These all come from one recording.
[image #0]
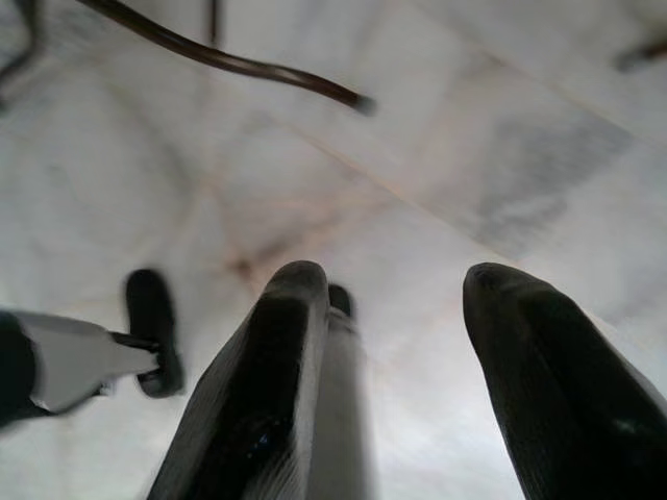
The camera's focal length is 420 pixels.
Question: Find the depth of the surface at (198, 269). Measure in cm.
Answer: 65.7 cm

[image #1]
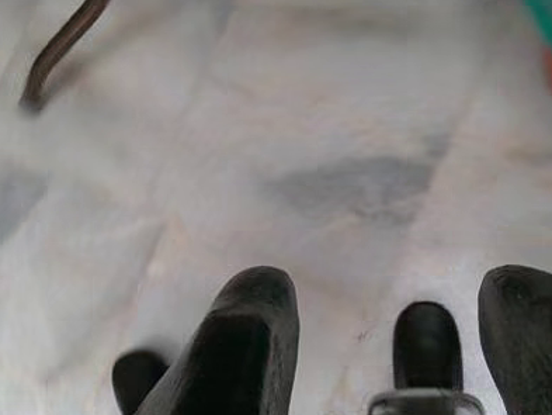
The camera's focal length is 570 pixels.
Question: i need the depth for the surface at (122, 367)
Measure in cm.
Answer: 65.9 cm

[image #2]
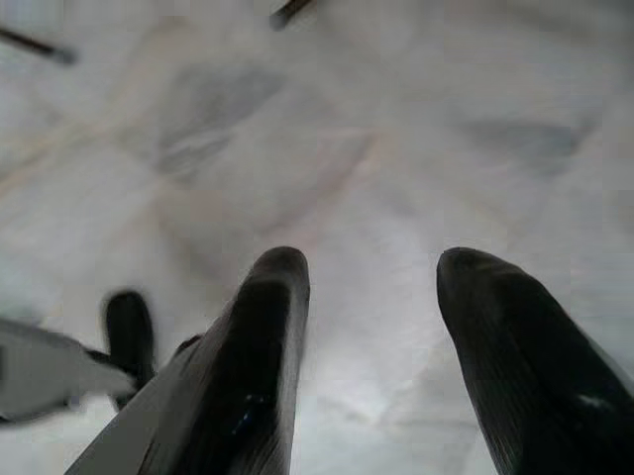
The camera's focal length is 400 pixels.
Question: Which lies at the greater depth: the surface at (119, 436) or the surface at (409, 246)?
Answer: the surface at (409, 246)

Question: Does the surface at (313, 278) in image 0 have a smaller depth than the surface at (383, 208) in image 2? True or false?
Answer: true

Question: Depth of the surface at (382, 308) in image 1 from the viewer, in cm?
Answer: 63.3 cm

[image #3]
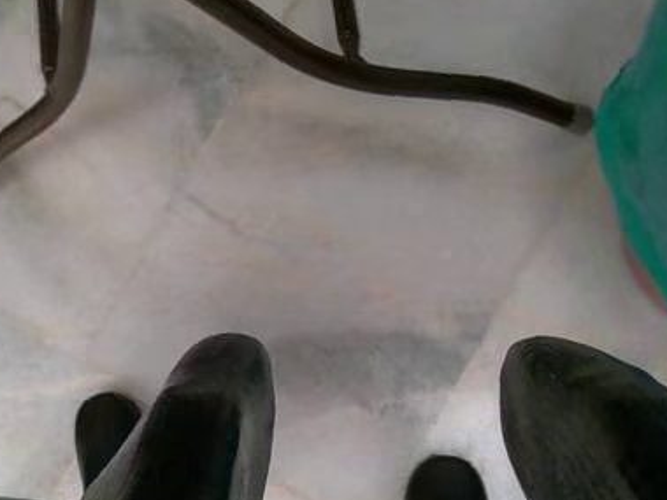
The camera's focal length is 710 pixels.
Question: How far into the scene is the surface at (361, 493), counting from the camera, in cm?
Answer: 62.4 cm

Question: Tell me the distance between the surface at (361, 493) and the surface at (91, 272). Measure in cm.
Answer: 33.9 cm

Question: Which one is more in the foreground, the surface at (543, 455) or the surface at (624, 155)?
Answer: the surface at (543, 455)

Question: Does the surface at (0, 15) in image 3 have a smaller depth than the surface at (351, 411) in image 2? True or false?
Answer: false

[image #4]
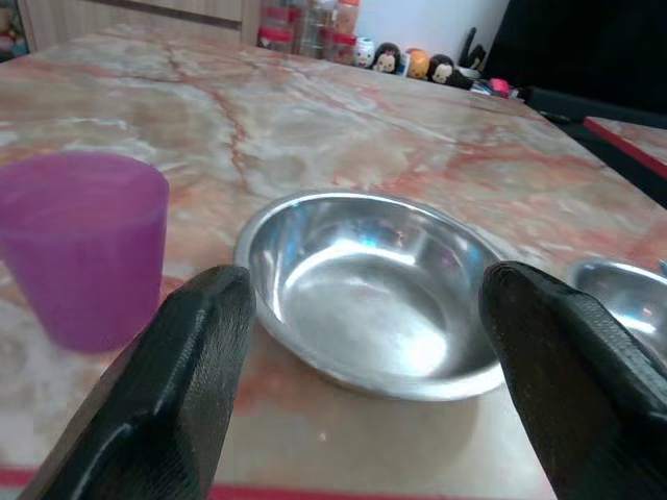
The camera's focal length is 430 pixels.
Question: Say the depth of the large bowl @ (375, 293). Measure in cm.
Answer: 28.6 cm

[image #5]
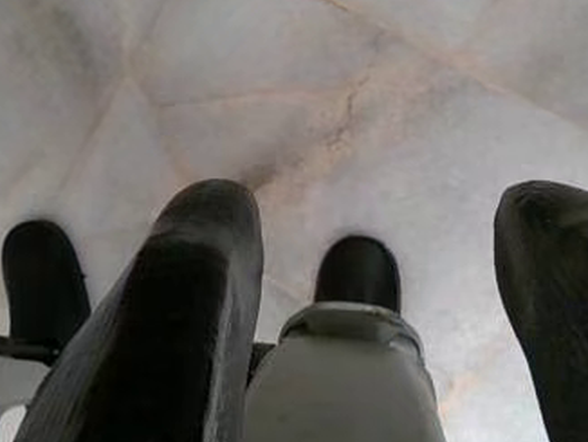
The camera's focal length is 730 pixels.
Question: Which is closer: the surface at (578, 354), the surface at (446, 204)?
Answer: the surface at (578, 354)

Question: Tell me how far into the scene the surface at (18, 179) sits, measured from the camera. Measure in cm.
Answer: 67.5 cm

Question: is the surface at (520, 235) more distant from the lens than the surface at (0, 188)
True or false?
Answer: false

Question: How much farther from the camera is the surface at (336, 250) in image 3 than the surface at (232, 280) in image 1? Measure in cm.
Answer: 58.3 cm

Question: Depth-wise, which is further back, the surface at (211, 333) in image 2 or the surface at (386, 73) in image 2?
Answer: the surface at (386, 73) in image 2

